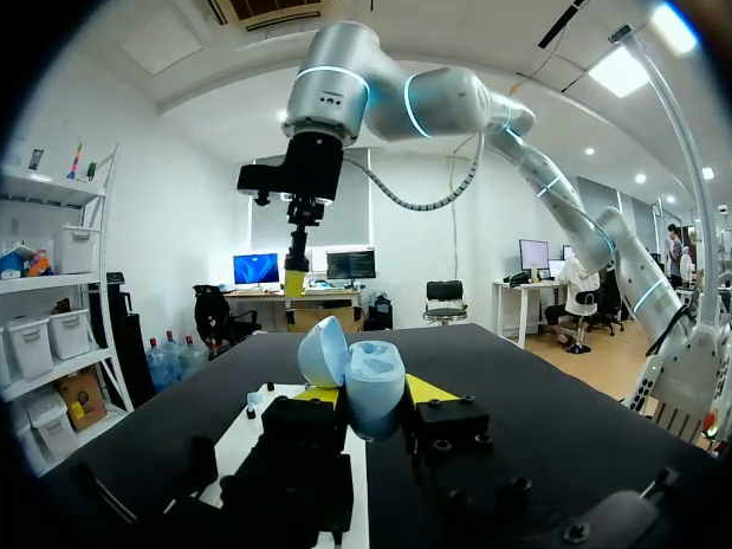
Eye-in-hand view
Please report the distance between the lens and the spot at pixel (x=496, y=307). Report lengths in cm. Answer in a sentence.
The distance from the camera to the spot at pixel (x=496, y=307) is 256 cm.
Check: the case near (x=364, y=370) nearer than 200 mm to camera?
yes
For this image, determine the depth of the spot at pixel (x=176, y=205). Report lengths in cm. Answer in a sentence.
From where the picture was taken, the spot at pixel (x=176, y=205) is about 192 cm away.
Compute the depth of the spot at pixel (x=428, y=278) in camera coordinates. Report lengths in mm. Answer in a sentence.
The spot at pixel (x=428, y=278) lies at roughly 2897 mm from the camera.
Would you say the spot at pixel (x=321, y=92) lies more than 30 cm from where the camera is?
no
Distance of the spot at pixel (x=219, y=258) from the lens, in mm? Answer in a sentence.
The distance between the lens and the spot at pixel (x=219, y=258) is 2674 mm.
